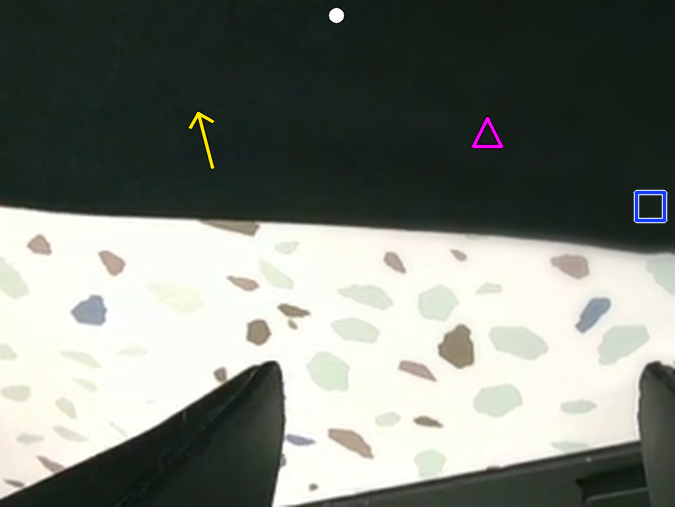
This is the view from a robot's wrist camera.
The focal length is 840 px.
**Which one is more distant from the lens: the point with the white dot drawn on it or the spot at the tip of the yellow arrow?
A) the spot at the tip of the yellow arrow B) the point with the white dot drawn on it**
A

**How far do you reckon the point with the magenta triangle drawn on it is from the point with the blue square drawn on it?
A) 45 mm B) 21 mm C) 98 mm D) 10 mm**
A

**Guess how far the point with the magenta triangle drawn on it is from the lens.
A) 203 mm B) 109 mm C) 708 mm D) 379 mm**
A

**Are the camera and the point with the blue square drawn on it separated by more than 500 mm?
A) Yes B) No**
B

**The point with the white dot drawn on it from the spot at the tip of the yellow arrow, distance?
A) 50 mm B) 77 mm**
A

